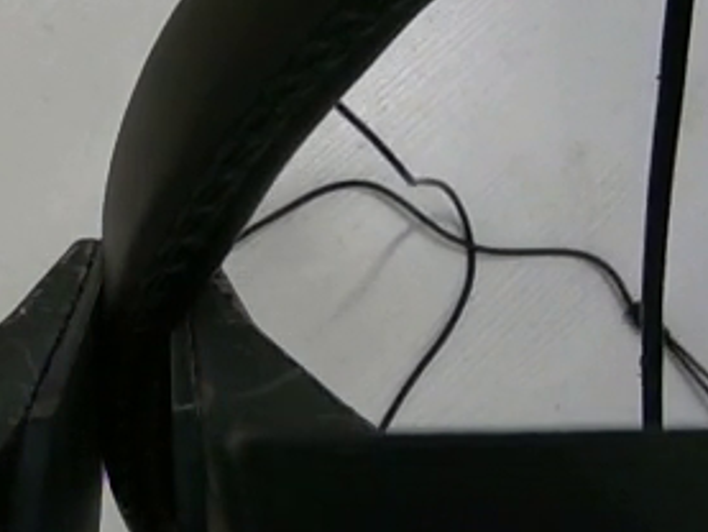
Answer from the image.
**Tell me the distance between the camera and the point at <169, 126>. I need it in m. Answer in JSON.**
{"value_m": 0.102}

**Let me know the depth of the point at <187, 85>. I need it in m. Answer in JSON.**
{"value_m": 0.101}

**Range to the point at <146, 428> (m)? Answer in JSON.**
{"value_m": 0.116}

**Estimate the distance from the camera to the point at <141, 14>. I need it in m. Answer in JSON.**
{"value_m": 0.509}

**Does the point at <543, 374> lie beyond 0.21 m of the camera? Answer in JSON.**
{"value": true}

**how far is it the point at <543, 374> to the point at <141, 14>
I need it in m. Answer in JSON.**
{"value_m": 0.270}

